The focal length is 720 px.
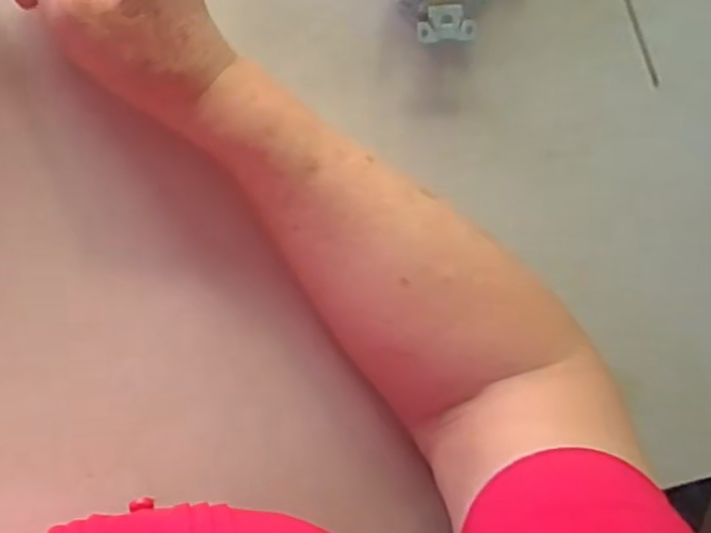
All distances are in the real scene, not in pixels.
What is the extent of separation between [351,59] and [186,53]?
0.121 meters

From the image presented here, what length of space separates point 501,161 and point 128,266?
22.4cm

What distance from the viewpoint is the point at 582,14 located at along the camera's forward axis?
459 millimetres

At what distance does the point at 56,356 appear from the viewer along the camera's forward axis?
35.8cm

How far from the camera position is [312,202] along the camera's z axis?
0.341 metres

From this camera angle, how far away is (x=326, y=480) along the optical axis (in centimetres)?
41.9

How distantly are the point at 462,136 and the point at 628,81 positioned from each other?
115mm

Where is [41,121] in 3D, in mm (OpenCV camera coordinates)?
(-161, -74, 343)

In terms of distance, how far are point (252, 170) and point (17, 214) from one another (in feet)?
0.415

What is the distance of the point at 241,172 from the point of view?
34.1 cm

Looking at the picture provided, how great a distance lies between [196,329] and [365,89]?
164mm

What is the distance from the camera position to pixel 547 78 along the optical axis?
1.498 feet

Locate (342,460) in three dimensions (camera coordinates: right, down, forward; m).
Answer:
(-0.011, 0.111, 0.416)

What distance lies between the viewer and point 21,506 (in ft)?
1.160

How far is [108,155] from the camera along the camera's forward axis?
1.173 feet

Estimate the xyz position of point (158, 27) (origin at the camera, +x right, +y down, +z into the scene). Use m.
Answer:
(-0.087, -0.104, 0.299)

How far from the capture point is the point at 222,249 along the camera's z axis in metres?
0.379
